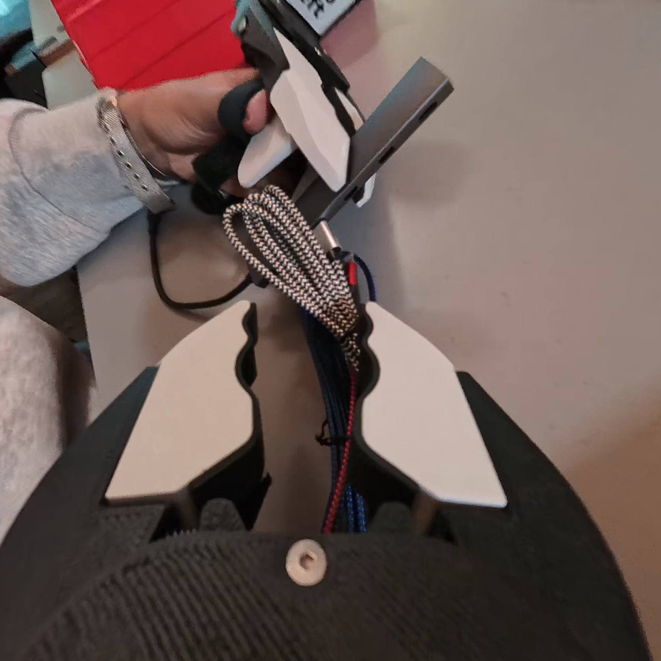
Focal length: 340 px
Q: depth of the point at [324, 211]
In centimetres, please. Tell me briefly.
A: The depth is 15.0 centimeters.
Q: What is the depth value of the point at [137, 48] in centimetres? Tell me briefly.
A: Estimated at 26.7 centimeters.
Q: Where along the depth axis is the point at [321, 348], counting from the camera in centimetres? Tell me briefly.
A: Depth: 16.3 centimeters.
Q: I'd like the distance from the camera to the point at [575, 46]. In centimetres, please. Tell me briefly.
A: The depth is 24.1 centimeters.
